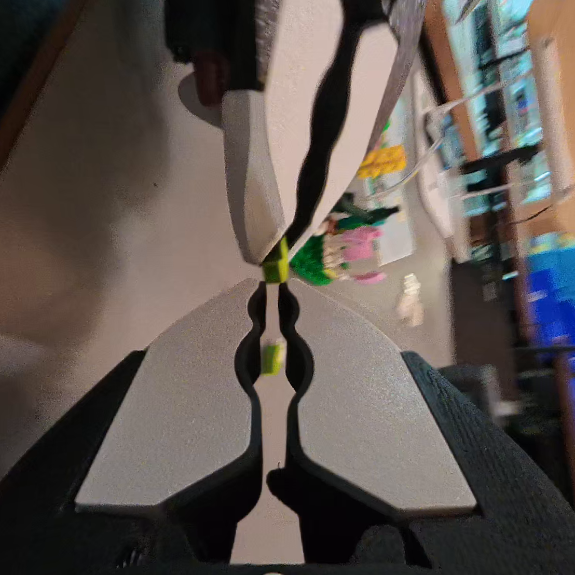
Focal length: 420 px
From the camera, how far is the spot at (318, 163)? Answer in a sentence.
I'd estimate 14.7 cm.
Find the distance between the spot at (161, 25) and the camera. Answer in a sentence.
The spot at (161, 25) sits about 19.6 cm away.
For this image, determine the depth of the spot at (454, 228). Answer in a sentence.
The camera is 76.9 cm from the spot at (454, 228).
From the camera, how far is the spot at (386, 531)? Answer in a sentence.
The camera is 5.9 cm from the spot at (386, 531).
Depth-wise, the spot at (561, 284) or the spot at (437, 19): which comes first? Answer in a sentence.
The spot at (437, 19) is closer to the camera.
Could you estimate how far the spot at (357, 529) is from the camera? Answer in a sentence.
Its depth is about 6.7 cm.
